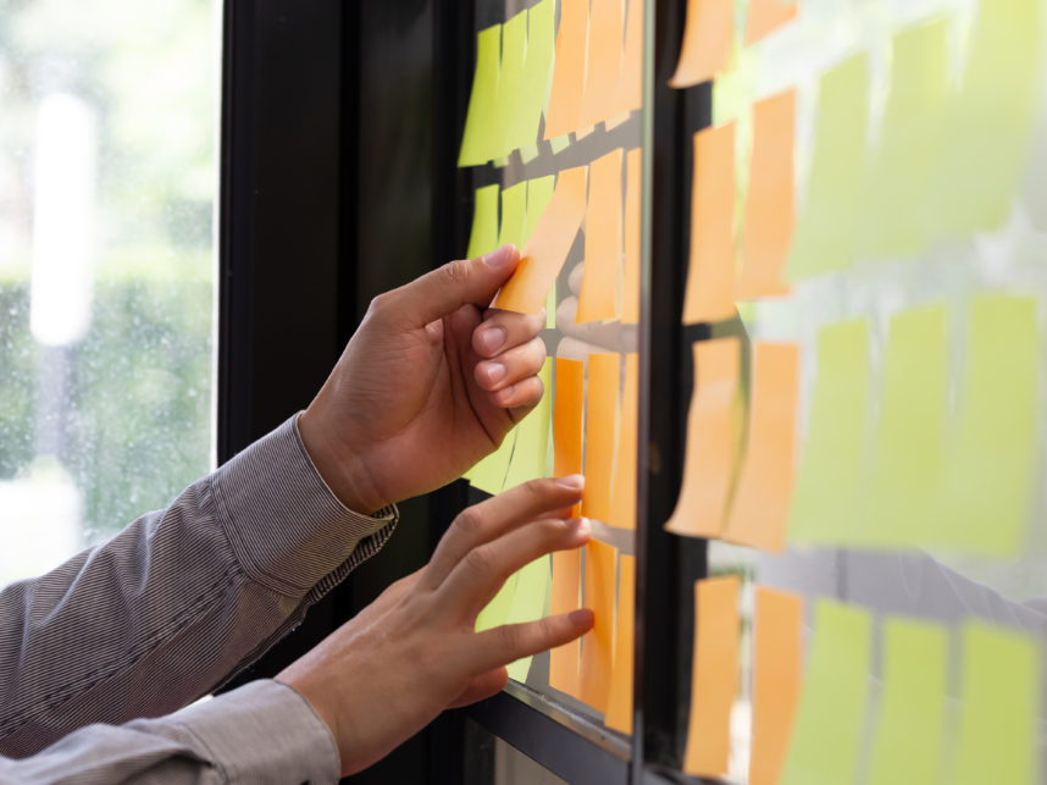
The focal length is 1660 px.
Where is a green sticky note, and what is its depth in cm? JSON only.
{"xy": [995, 430], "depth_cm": 50.4}
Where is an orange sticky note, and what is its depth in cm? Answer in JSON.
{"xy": [770, 200], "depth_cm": 60.3}
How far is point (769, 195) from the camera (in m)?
0.603
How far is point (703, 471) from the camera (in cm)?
63.8
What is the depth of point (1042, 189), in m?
0.497
